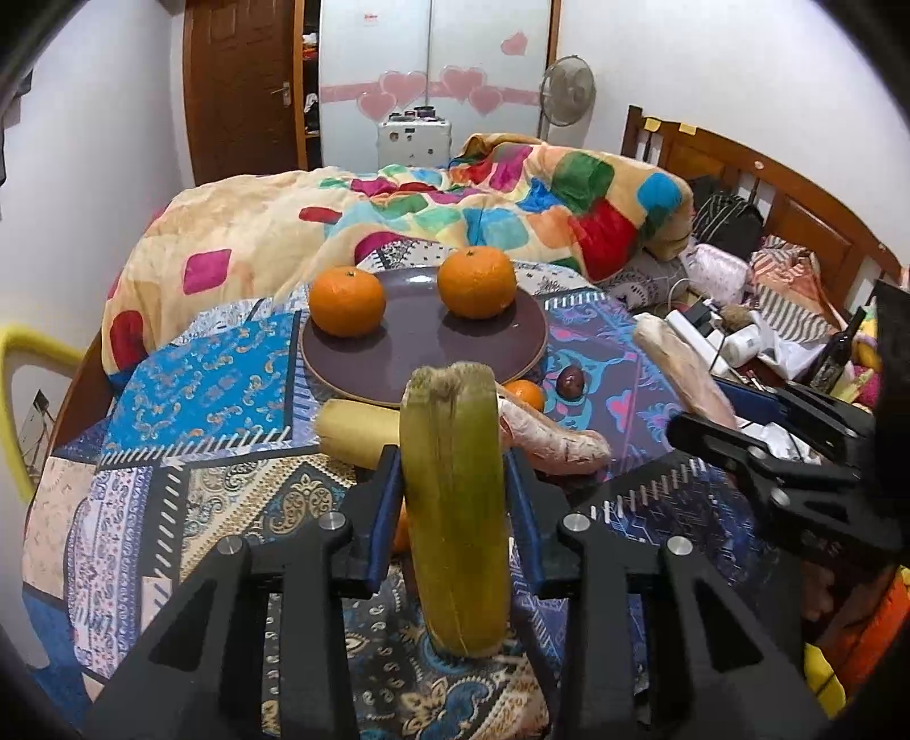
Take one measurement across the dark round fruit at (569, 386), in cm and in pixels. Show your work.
Physical size: about 2.7 cm
Opposite edges: (567, 401), (573, 364)
Apparent size = sqrt((573 - 567)^2 + (401 - 364)^2) = 37 px
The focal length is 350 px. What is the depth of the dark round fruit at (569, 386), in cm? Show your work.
Distance = focal length * physical size / apparent size = 350 * 2.7 / 37 = 25.5 cm
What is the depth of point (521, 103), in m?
1.70
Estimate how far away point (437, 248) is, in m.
0.48
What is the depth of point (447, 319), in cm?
30.0
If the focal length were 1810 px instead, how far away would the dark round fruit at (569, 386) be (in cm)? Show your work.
Distance = focal length * physical size / apparent size = 1810 * 2.7 / 37 = 132.1 cm
